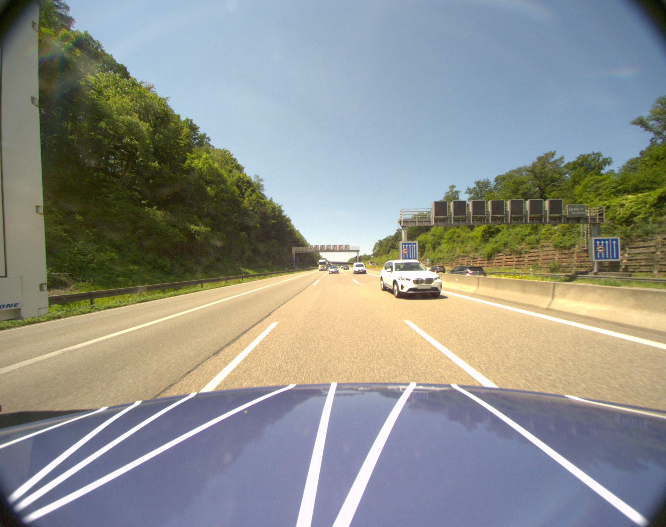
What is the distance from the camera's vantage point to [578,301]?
20.0 feet

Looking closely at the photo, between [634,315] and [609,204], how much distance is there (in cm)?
3290

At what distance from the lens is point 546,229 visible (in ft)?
110

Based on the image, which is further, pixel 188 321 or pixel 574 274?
pixel 574 274

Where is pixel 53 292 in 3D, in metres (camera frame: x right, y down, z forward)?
(-2.68, 0.25, 2.23)

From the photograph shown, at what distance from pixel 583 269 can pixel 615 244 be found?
5116mm

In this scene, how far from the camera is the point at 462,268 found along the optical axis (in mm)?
46776

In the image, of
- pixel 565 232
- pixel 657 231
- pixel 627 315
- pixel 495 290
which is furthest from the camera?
pixel 565 232

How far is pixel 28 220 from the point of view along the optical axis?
208 cm

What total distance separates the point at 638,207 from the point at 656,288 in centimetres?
1067

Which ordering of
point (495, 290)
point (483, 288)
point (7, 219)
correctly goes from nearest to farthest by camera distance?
point (7, 219) < point (495, 290) < point (483, 288)

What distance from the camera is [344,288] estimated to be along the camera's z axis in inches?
611

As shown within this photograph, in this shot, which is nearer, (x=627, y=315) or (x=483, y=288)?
(x=627, y=315)

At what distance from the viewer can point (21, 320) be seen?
2.00 m

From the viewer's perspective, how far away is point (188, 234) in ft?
85.4

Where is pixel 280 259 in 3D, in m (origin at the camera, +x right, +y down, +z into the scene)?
(-15.87, -2.06, 69.05)

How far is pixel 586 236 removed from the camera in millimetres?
24881

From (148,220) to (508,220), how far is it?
114ft

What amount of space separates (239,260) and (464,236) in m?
50.0

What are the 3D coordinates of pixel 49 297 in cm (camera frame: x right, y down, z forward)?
(-268, 30, 220)

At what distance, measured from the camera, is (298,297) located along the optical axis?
12.2 meters

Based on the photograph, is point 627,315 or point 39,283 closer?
point 39,283

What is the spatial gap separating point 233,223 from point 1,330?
44.2 meters
